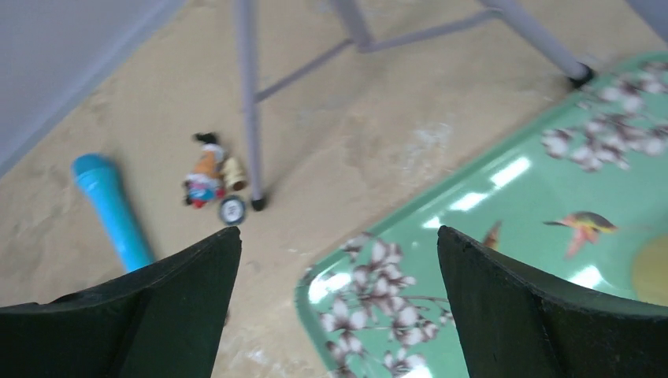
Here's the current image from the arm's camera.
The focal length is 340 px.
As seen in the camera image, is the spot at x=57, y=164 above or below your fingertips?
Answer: The spot at x=57, y=164 appears above the fingertips in the camera image.
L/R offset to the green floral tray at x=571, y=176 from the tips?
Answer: From here, 223 mm to the right.
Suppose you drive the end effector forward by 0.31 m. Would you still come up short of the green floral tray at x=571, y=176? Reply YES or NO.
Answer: NO.
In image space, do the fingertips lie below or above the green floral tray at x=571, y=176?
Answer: The fingertips appear below the green floral tray at x=571, y=176 in the 2D image.
